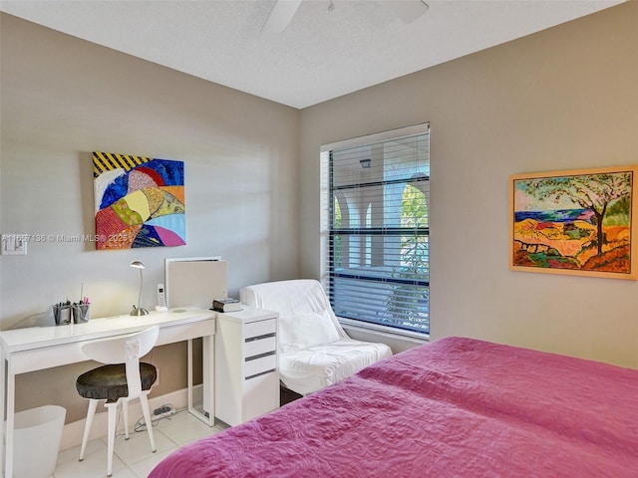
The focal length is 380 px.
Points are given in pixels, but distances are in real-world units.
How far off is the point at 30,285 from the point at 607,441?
2.98m

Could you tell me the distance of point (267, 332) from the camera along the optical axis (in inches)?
108

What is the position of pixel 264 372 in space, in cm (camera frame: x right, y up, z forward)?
(-39, -96, 272)

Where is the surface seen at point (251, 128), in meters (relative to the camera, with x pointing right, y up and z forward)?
(-0.63, 1.03, 3.58)

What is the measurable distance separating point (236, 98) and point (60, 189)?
1654 mm

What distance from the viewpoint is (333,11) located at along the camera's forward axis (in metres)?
2.21

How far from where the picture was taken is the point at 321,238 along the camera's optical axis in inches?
151

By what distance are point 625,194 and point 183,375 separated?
3.27m

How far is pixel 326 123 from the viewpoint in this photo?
3.78 m

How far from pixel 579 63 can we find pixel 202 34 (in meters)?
2.37

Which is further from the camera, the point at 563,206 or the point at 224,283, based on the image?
the point at 224,283

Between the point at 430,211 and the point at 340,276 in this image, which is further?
the point at 340,276

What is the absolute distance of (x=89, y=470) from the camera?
2240 mm

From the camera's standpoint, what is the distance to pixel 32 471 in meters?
2.11

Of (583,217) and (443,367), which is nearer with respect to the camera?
(443,367)

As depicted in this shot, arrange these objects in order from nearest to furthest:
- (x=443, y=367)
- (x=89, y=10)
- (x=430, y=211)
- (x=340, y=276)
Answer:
1. (x=443, y=367)
2. (x=89, y=10)
3. (x=430, y=211)
4. (x=340, y=276)

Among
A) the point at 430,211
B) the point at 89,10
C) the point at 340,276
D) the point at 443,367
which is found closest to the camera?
the point at 443,367

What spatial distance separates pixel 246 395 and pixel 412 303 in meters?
1.51

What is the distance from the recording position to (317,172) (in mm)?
3850

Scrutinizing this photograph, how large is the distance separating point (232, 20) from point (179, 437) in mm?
2743

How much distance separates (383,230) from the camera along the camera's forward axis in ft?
11.2

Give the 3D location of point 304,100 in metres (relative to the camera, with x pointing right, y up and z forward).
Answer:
(-0.14, 1.36, 3.73)

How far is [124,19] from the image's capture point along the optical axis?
7.60 feet
